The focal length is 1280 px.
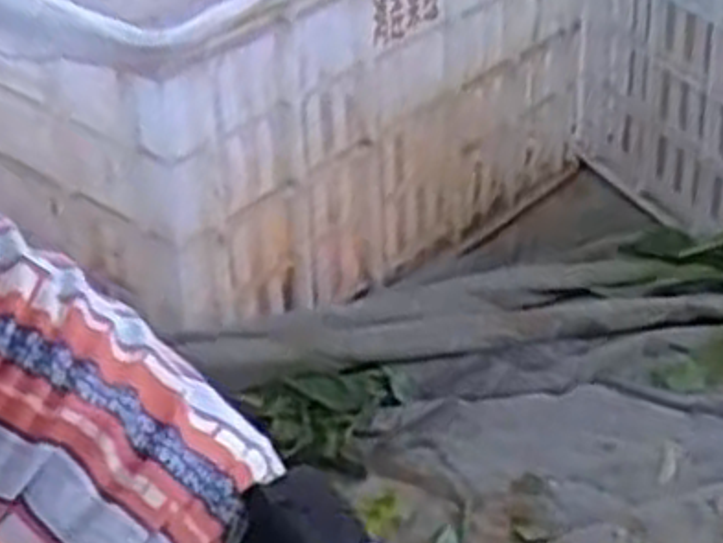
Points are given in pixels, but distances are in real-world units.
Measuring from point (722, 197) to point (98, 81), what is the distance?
516 millimetres

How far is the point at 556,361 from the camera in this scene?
95.0 centimetres

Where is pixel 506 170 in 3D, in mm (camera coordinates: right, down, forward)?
(133, -93, 1168)

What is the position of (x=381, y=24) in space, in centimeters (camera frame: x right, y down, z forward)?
(1.5, -18.3, 94.6)

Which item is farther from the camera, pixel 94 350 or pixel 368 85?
pixel 368 85

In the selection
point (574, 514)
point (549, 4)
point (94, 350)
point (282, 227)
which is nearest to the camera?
point (94, 350)

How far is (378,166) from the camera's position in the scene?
1001 mm

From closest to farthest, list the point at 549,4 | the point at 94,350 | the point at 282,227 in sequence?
the point at 94,350 → the point at 282,227 → the point at 549,4

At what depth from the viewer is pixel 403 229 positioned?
3.483ft

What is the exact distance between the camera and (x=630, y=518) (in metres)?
0.83

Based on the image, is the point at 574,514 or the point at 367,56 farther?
the point at 367,56

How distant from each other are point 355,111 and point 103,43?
0.755ft

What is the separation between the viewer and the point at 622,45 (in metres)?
1.14

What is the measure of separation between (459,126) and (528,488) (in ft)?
1.09

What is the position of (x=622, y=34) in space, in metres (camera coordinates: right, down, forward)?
(0.235, -0.213, 1.132)

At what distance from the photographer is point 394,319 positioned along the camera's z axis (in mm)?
920

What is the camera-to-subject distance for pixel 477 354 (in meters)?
0.94

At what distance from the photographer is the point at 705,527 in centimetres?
82.8

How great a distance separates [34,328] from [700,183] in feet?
2.92

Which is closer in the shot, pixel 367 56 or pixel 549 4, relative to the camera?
pixel 367 56

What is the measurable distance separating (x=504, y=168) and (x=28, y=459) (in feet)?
3.08

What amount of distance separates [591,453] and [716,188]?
0.915 ft

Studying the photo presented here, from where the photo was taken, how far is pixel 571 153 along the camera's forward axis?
1.21 meters
